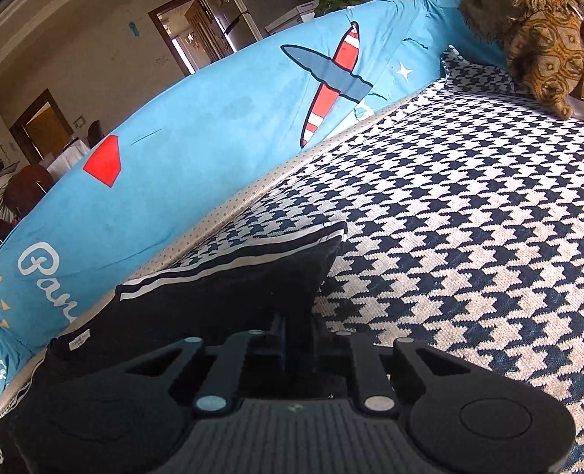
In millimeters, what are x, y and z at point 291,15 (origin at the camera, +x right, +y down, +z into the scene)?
(-8, -1294, 1304)

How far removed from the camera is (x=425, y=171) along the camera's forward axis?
226 mm

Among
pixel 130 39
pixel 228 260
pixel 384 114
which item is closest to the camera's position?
pixel 228 260

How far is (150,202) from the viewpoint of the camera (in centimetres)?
31.5

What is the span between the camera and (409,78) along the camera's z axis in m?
0.355

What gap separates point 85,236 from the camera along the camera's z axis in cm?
30.0

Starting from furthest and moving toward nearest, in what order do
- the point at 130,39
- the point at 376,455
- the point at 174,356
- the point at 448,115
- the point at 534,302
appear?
the point at 130,39 → the point at 448,115 → the point at 534,302 → the point at 174,356 → the point at 376,455

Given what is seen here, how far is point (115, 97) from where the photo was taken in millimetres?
3023

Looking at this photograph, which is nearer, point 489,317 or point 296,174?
point 489,317

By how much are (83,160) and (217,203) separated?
0.650 ft

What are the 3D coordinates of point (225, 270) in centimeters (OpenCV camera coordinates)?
(-5.6, 2.8, 23.6)

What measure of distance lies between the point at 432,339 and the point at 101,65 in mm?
4435

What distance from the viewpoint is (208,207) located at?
1.095ft

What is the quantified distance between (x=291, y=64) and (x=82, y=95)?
13.694 feet

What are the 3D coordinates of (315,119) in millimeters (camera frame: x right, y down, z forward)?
(29, -149, 341)

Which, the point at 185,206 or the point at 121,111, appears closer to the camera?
the point at 185,206

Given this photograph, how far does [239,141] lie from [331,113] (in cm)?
12.3

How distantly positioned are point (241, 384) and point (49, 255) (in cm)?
39.1

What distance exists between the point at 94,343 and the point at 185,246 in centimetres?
15.7

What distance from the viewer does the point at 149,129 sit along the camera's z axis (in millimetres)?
300

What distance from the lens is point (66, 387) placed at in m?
0.049

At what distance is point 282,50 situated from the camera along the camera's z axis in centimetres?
31.5

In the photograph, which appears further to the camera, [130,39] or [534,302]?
[130,39]
